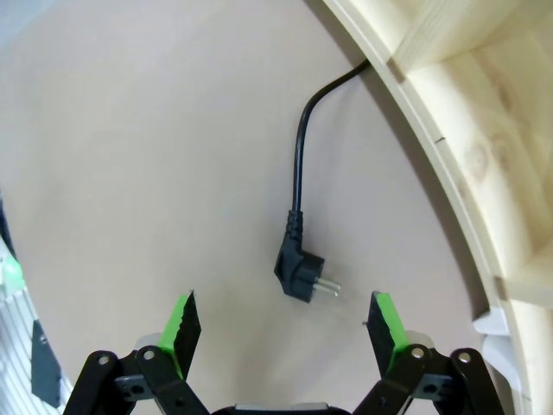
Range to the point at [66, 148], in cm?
26.3 cm
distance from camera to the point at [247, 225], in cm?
25.8 cm
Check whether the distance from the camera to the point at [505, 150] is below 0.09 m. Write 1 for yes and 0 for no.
0
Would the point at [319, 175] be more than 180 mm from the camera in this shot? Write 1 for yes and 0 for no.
1
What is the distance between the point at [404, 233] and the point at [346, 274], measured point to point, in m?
0.063 m
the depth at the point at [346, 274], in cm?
25.4 cm
